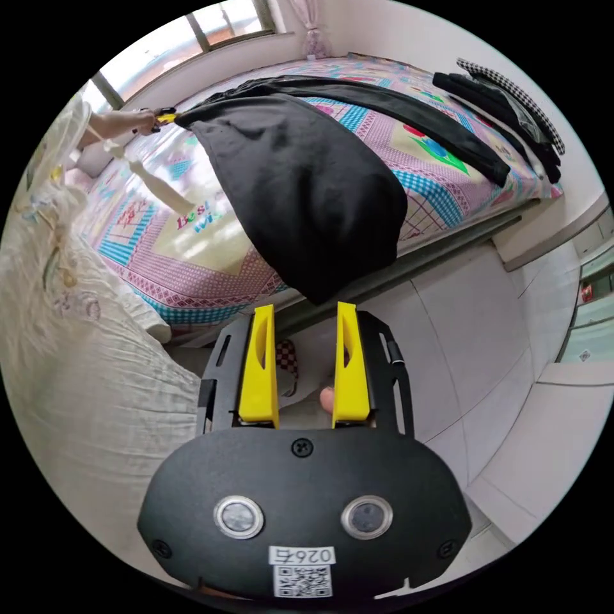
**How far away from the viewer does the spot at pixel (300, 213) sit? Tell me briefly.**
159 millimeters.

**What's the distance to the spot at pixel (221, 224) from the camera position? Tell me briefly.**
It's roughly 175 millimeters from the lens.

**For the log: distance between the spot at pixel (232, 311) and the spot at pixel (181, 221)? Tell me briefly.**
Somewhere around 144 millimeters.

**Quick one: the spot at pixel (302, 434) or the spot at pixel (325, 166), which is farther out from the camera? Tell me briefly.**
I'd go with the spot at pixel (325, 166).

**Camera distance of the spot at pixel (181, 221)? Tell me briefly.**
Around 188 millimeters.

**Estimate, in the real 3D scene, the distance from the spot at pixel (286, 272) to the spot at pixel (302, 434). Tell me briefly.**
Looks like 161 millimeters.

